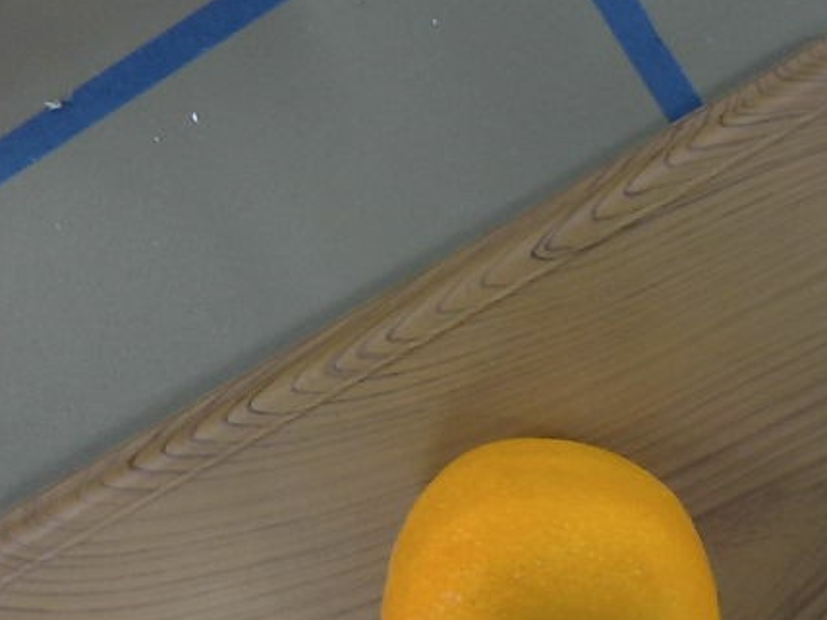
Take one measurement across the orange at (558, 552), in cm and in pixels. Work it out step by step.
Physical size ≈ 6.8 cm
Opposite edges: (391, 552), (706, 552)
Apparent size = 706 - 391 = 315 px
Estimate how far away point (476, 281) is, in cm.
22.2
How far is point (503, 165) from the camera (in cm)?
23.2
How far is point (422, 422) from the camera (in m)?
0.224
